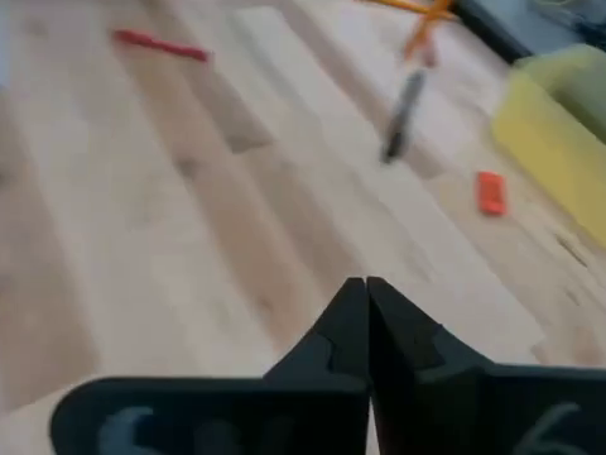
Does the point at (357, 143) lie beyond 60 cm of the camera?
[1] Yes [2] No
2
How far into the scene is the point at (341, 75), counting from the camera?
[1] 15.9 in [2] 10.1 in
1
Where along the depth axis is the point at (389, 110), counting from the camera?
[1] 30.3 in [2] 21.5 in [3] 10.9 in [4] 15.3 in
4
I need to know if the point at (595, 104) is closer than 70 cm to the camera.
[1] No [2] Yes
2
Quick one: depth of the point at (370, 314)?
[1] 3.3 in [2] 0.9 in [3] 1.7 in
1
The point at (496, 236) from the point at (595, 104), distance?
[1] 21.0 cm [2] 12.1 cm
1
